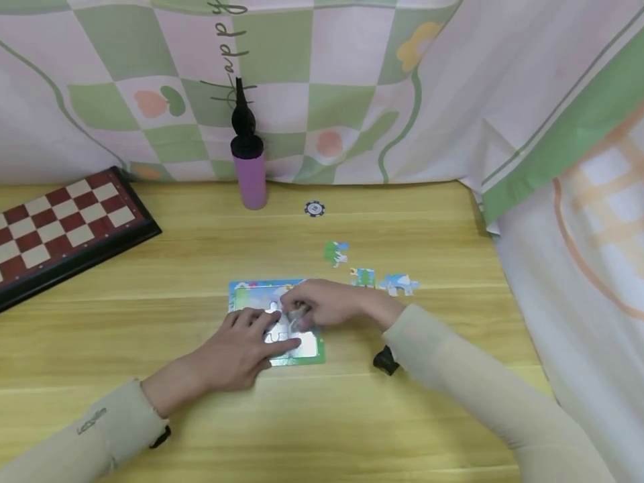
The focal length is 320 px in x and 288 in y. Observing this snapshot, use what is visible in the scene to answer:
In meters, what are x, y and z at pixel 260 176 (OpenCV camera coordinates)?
(-0.107, -0.125, 0.547)

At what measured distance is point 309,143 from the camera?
537 mm

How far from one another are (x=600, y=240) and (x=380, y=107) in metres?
0.337

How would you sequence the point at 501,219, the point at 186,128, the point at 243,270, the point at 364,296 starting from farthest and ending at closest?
the point at 501,219 > the point at 243,270 > the point at 186,128 > the point at 364,296

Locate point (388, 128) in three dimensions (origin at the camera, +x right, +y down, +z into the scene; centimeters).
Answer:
(10.6, -20.1, 52.5)

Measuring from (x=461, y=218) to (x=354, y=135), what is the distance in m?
0.295

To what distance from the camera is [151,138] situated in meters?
0.487

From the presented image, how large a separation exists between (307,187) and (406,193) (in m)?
0.200

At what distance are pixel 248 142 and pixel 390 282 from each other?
0.344m

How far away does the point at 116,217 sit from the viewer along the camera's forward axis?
0.517 metres

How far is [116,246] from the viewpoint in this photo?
1.691ft

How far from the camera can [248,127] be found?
440 millimetres

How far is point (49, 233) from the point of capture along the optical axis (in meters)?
0.488

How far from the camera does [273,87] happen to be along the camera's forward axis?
406 millimetres

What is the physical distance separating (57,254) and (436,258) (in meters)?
0.636

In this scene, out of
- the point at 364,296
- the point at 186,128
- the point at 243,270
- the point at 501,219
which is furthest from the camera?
the point at 501,219

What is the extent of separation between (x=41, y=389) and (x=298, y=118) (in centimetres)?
56.1

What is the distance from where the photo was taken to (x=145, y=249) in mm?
548

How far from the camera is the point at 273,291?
533 millimetres

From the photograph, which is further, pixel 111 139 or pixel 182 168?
pixel 182 168

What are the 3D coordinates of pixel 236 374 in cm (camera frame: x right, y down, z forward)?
(-10.8, 18.8, 39.9)

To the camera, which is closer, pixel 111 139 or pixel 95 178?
pixel 111 139
